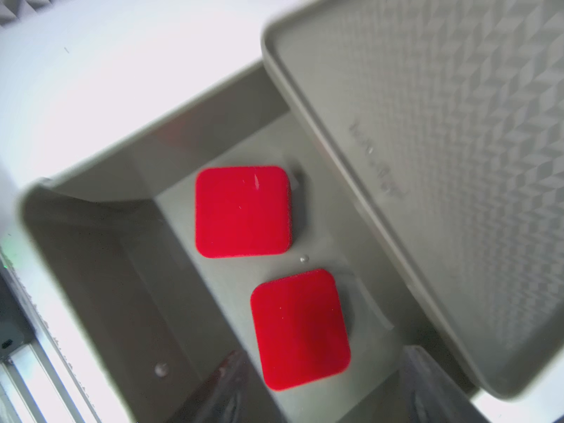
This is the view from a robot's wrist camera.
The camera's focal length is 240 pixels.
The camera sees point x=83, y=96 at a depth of 36.3 cm.
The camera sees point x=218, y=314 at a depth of 16.9 cm.
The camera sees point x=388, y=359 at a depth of 16.1 cm.
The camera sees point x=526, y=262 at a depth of 10.7 cm.
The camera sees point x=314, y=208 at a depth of 18.1 cm.
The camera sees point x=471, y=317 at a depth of 10.3 cm.
